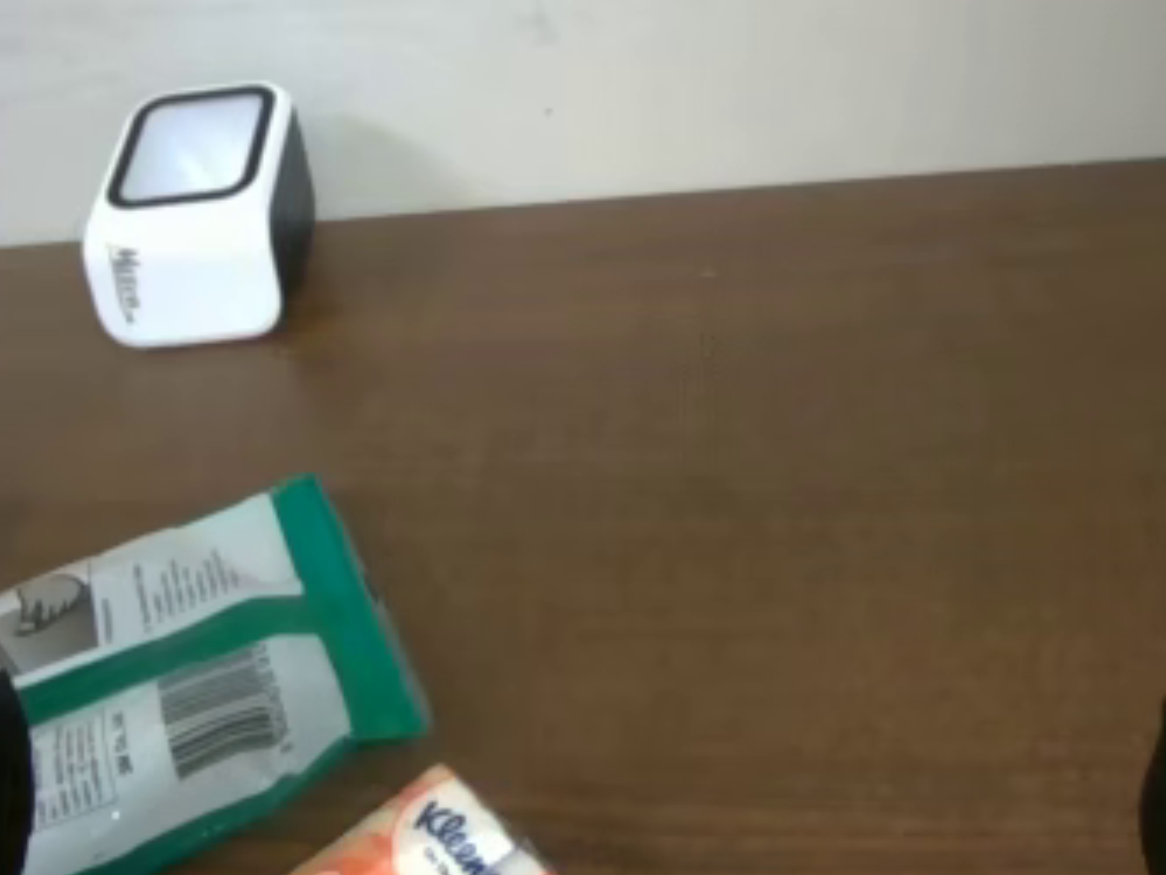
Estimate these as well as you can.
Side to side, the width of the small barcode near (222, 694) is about 3.2 cm.
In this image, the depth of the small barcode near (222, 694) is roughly 31.7 cm.
